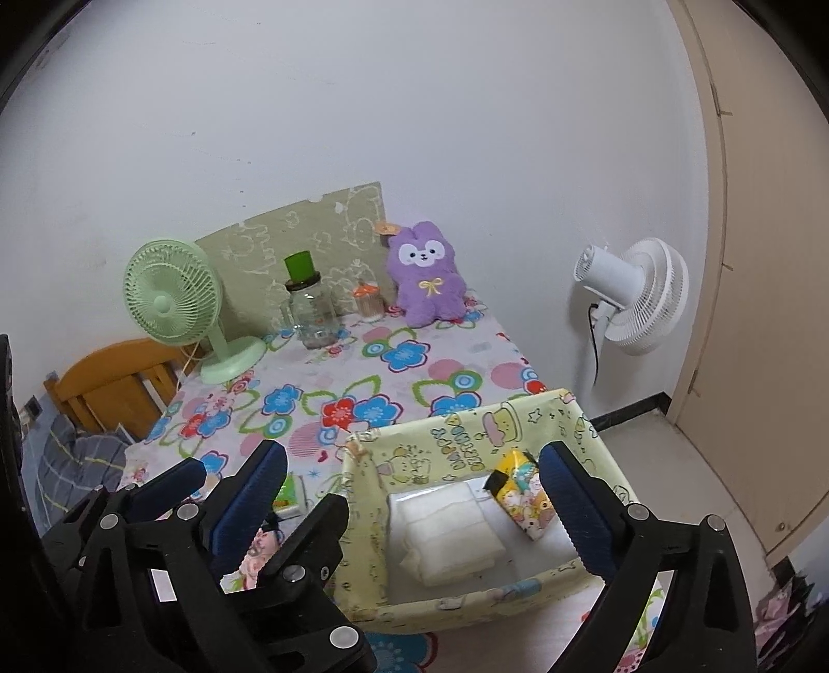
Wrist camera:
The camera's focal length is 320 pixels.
What would you say the width of the purple plush toy at pixel (421, 258) is?
Options: 12.3 centimetres | 17.6 centimetres
Answer:
12.3 centimetres
Find the depth of the green fan at pixel (171, 281).
Options: 71.9 centimetres | 42.4 centimetres | 121.9 centimetres
Answer:
42.4 centimetres
Could you estimate how far the purple plush toy at pixel (421, 258) is from the camera?
Options: 88.6 centimetres | 59.9 centimetres
Answer:
59.9 centimetres
